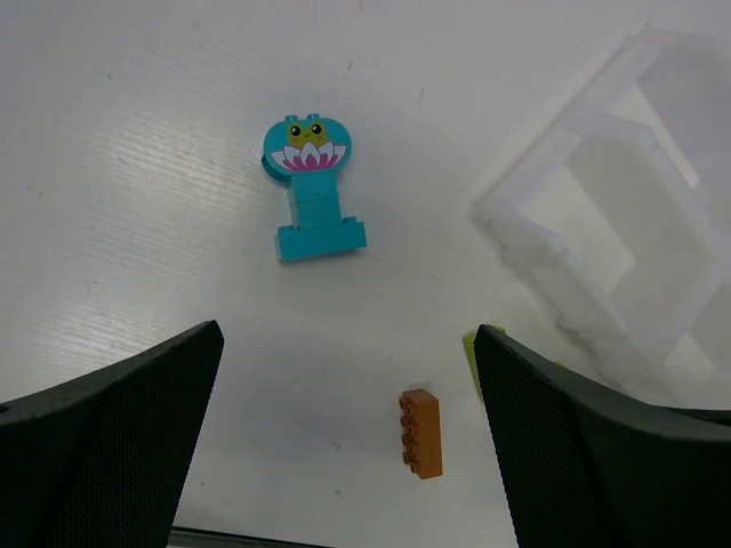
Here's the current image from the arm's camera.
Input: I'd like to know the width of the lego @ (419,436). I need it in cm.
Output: 3.2 cm.
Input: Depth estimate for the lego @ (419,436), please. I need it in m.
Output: 0.352 m.
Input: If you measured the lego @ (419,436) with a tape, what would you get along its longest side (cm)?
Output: 6.9 cm.
